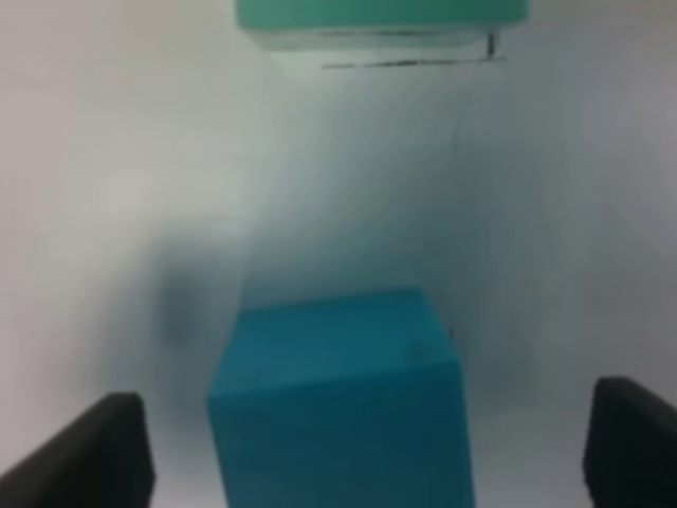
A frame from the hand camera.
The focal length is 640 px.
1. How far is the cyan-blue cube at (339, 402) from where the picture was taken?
That's 4.0 inches.
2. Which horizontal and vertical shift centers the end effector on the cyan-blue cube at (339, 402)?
0.1 inches to the left and 0.5 inches up should do it.
